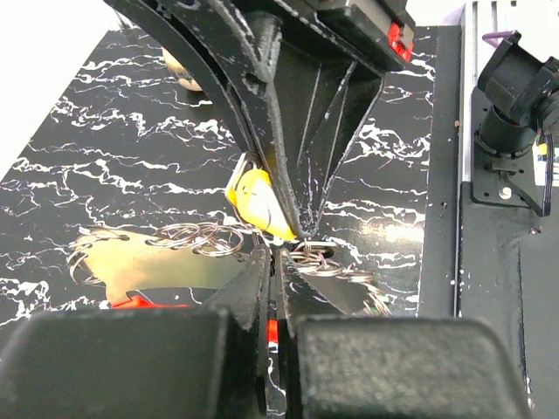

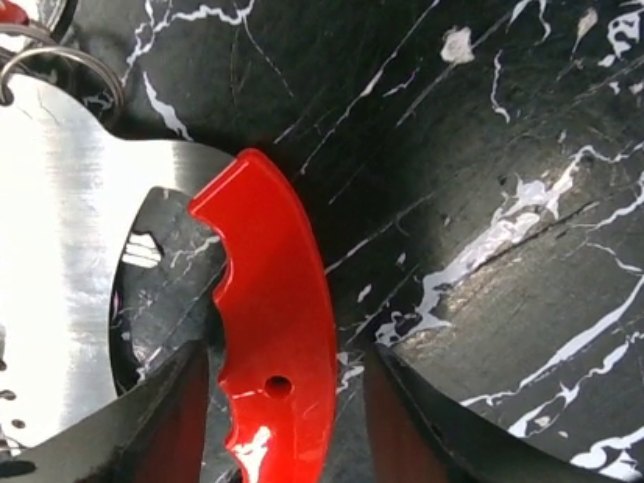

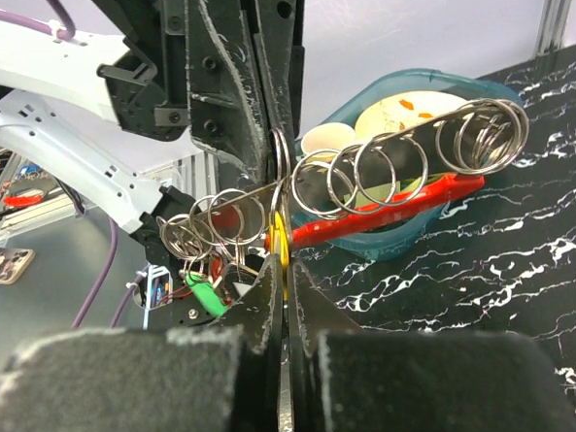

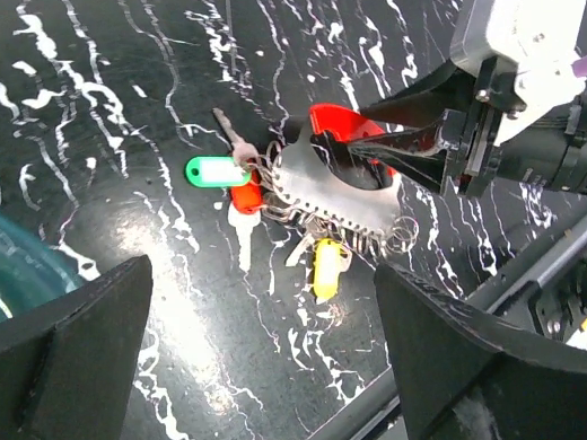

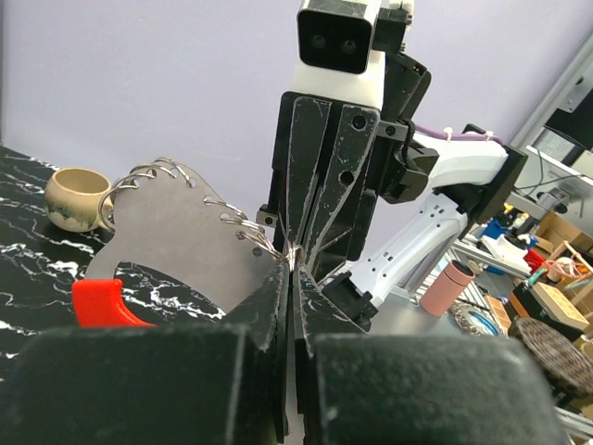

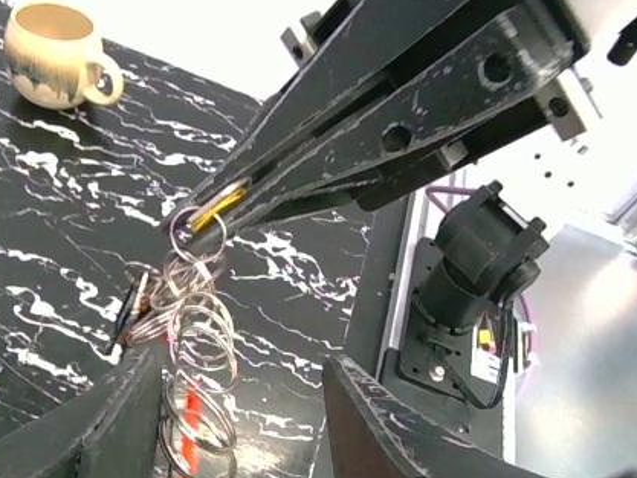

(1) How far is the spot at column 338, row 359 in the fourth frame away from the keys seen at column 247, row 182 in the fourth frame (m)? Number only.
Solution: 0.17
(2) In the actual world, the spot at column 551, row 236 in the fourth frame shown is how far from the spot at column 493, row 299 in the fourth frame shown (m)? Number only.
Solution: 0.13
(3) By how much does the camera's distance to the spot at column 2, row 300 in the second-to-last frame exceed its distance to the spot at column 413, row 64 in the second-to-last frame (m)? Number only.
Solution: 0.19
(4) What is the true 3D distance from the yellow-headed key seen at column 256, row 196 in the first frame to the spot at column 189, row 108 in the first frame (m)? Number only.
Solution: 0.52
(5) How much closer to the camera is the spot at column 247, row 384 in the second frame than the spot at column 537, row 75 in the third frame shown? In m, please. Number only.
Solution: 0.55
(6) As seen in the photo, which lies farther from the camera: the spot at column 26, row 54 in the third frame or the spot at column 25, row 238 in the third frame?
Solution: spot at column 25, row 238 in the third frame
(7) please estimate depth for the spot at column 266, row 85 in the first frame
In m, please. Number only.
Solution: 0.11
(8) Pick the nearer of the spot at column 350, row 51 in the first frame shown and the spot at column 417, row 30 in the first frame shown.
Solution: spot at column 350, row 51 in the first frame shown
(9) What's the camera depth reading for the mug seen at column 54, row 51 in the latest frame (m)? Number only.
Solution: 0.59
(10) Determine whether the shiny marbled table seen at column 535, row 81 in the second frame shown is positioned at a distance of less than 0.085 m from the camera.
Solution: no
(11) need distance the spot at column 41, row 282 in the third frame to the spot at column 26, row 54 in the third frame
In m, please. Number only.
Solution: 0.49
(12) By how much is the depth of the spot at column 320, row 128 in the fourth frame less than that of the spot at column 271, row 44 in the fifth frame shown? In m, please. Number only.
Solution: 0.35
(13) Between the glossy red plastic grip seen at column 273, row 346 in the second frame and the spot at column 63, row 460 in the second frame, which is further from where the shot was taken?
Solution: glossy red plastic grip seen at column 273, row 346 in the second frame
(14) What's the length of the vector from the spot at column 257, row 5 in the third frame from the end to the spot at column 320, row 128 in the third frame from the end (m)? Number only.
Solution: 0.11
